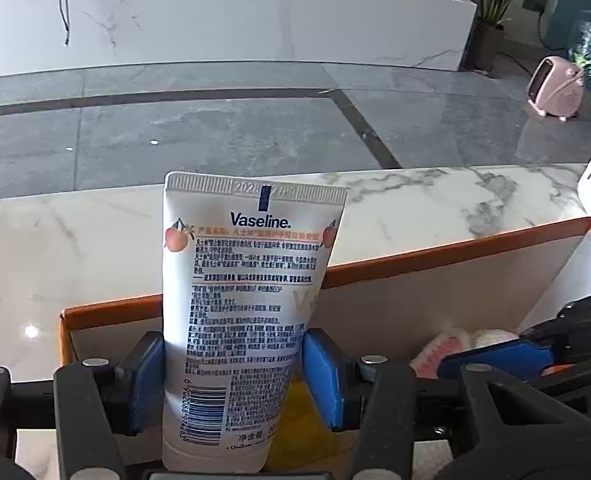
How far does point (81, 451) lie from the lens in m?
0.06

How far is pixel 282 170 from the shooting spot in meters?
1.12

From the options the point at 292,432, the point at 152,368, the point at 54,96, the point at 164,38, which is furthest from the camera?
the point at 164,38

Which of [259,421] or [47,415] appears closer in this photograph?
[47,415]

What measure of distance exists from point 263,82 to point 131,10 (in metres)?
0.47

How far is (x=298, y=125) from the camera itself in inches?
50.40

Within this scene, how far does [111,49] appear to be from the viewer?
1.34 meters

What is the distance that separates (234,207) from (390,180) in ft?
1.16

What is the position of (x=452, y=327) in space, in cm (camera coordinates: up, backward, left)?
(-5.1, -26.9, -9.3)

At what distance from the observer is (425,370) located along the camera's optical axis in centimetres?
22.8

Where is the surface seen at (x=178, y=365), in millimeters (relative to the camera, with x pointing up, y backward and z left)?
(-34, -124, 31)

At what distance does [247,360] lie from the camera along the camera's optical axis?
0.13m

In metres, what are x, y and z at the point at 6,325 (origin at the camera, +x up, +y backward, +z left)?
(-0.057, -0.262, 0.182)

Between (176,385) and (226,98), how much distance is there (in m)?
1.29

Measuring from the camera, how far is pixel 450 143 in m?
1.37

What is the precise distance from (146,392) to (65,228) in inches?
10.55

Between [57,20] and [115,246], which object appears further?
[57,20]

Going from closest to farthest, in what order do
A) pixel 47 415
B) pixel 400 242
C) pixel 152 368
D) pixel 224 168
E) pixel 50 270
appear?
pixel 47 415
pixel 152 368
pixel 50 270
pixel 400 242
pixel 224 168

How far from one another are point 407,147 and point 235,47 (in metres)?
0.65

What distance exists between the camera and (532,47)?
2141mm

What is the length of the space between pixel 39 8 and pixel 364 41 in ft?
3.60

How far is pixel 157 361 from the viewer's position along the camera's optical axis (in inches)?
4.60

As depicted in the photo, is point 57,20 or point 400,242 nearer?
point 400,242
